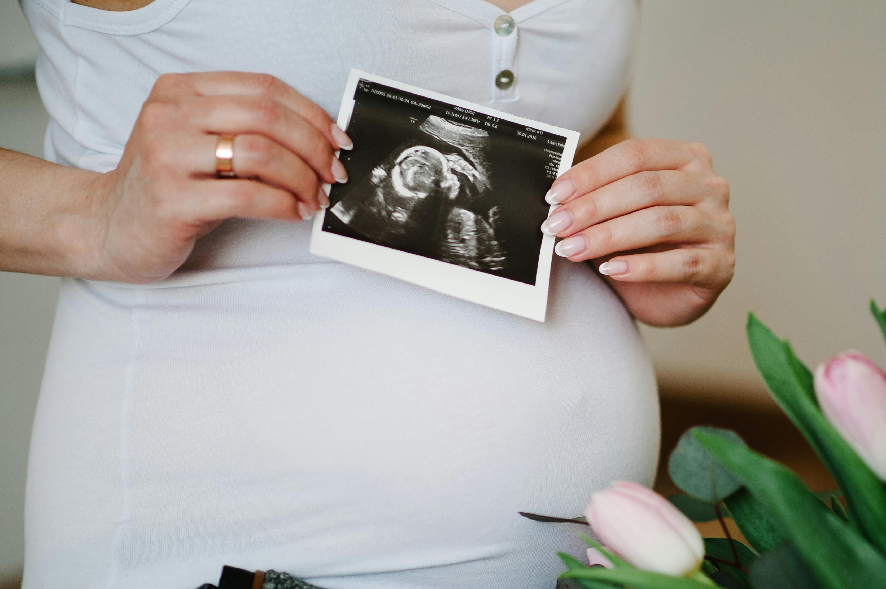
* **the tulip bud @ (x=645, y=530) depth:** 21 cm
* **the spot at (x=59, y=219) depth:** 33 cm
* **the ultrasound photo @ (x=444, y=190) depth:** 34 cm
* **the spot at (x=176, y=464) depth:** 33 cm
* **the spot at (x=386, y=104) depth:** 34 cm
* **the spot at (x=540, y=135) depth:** 35 cm
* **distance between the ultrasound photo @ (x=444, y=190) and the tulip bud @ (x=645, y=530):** 20 cm
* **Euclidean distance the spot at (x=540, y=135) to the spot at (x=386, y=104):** 8 cm
